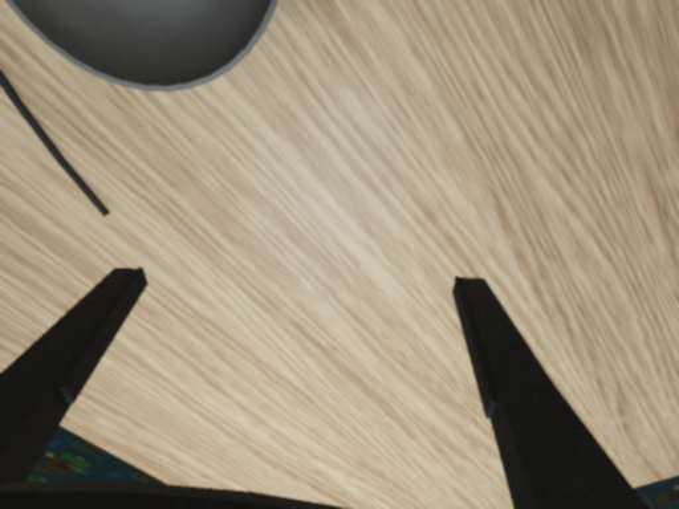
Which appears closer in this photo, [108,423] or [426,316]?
[426,316]

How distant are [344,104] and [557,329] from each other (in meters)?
0.264

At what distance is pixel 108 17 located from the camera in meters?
0.235

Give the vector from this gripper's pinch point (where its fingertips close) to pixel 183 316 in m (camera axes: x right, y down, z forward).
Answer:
(-0.124, 0.047, 0.280)

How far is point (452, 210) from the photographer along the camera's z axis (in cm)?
31.0

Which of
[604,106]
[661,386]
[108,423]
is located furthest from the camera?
[108,423]

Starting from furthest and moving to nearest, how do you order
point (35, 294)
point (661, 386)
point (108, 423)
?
point (108, 423) → point (661, 386) → point (35, 294)

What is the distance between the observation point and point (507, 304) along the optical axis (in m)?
0.360

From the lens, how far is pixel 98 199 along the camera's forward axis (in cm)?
30.7

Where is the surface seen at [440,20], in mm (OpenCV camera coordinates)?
(56, -130, 242)

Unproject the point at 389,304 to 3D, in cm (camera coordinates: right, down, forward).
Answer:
(4.1, 4.1, 36.2)

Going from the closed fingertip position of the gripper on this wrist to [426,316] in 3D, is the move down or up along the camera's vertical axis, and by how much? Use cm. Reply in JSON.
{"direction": "down", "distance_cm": 4.7}

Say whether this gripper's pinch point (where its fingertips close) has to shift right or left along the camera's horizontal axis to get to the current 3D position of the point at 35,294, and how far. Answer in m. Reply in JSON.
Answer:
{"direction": "left", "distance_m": 0.244}

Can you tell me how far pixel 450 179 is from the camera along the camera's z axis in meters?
0.297

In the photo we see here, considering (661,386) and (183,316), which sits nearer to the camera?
(183,316)

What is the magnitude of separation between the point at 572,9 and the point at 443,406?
0.349 meters

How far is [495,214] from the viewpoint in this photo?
0.312 m

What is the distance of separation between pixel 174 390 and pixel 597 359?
40.0 cm

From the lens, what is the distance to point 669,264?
0.334 meters

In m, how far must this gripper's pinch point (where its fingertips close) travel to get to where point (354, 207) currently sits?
0.221

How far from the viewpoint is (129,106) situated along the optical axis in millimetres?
272

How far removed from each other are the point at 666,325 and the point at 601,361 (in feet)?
0.197

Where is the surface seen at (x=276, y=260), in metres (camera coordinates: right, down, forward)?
(-0.049, 0.005, 0.338)

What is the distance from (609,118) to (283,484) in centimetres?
50.5

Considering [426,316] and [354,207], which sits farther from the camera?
[426,316]

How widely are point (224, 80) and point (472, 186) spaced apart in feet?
0.572

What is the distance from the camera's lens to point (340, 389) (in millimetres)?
426
